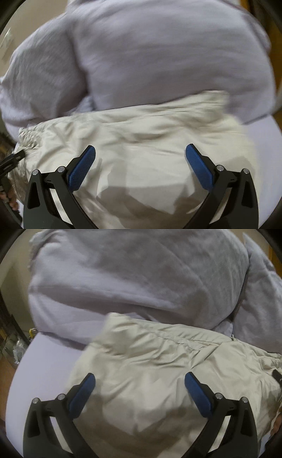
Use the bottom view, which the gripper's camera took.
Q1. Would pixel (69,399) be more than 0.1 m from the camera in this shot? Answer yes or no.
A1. no

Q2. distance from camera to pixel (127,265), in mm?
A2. approximately 115 mm

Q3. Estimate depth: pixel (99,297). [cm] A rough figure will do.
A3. approximately 15 cm

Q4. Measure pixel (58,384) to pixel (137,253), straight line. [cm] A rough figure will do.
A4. approximately 24 cm

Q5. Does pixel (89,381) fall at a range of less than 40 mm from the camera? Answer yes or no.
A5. no

